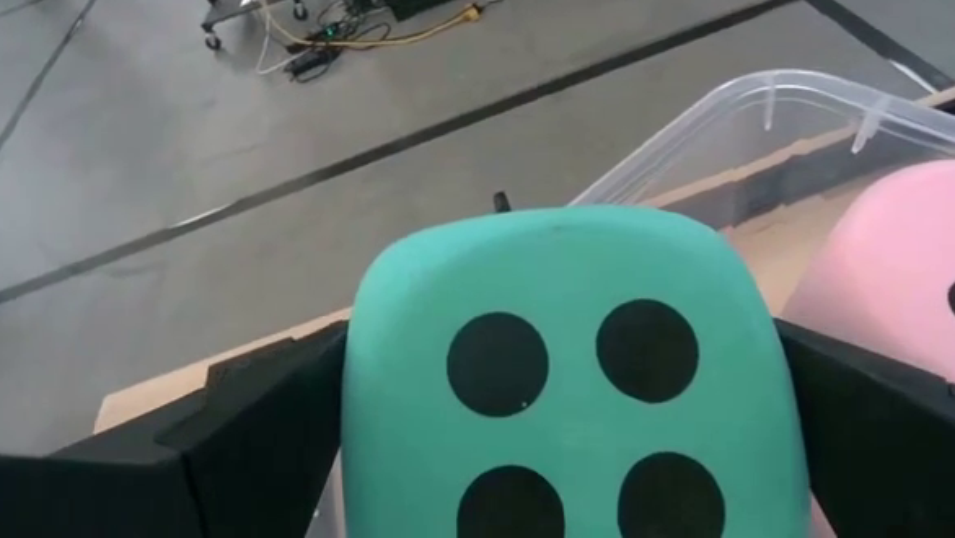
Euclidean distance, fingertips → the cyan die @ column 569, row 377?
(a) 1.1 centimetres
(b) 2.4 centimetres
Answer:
b
